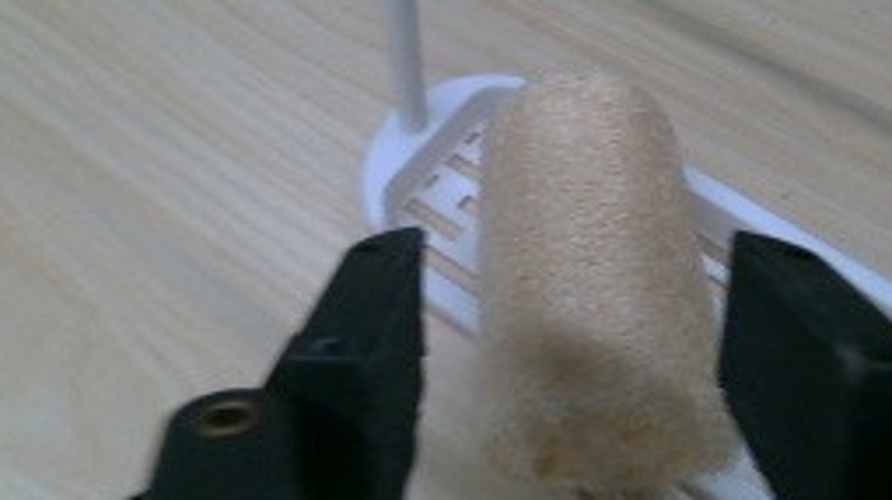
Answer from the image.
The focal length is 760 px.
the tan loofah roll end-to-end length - 3.3 in
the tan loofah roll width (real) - 1.7 in
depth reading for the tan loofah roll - 5.4 in
